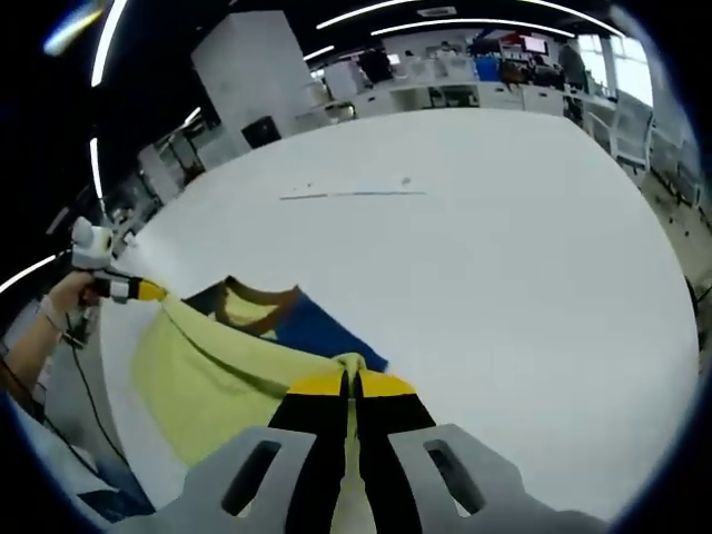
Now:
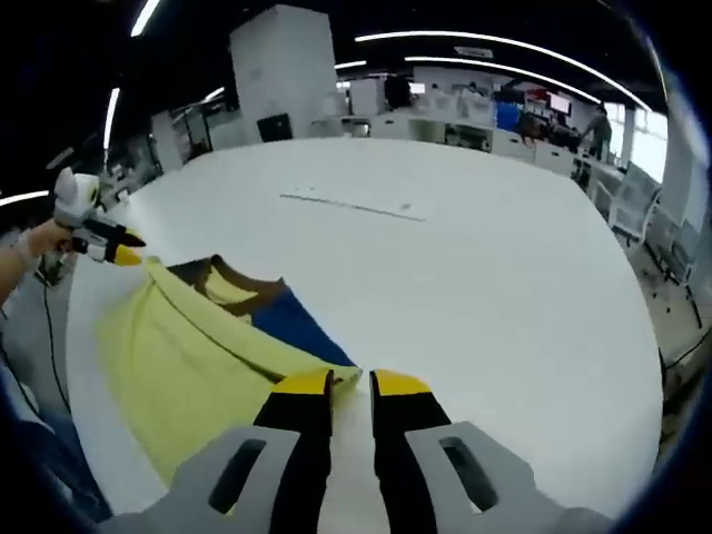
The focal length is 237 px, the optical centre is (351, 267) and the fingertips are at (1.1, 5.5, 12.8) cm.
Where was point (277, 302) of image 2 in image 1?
[297, 310]
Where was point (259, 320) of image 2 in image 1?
[283, 333]
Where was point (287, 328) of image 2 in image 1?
[311, 334]
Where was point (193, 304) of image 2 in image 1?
[211, 336]
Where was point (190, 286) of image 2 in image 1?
[208, 315]
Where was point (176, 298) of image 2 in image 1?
[194, 334]
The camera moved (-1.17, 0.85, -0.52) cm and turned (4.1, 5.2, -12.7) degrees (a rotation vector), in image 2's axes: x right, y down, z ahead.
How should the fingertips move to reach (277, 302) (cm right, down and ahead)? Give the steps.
Same point in image 1: (297, 310)
Lens distortion: small
Without the rotation = (297, 310) rotated by (-4.1, -5.2, 12.7) degrees = (263, 313)
Disparity in x = 263 − 277 = -14 px
Pixels from centre = 263 − 351 = -88 px
Depth = (focal length × move right − pixels from centre × move ahead) ÷ disparity = (237 × (-1.17) − (-88) × (-0.52)) ÷ (-14) = (-277.29 − 45.76) ÷ (-14) = -323.05 ÷ (-14) = 23.1 cm
Right of the camera ≈ -7.6 cm
Down from the camera ≈ 3.6 cm
From the fingertips = (right, down, depth) − fingertips = (-7.6, 3.6, 23.1) − (1.1, 5.5, 12.8) = (-8.7, -1.9, 10.3) cm
Between the fingers? no
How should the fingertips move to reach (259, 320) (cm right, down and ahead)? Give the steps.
Same point in image 1: (283, 333)
Lens distortion: too large to triangulate
Estimated depth ≈ 20.8 cm
Right of the camera ≈ -8.7 cm
Down from the camera ≈ 5.1 cm
From the fingertips = (right, down, depth) − fingertips = (-8.7, 5.1, 20.8) − (1.1, 5.5, 12.8) = (-9.8, -0.4, 8.0) cm
Between the fingers? no
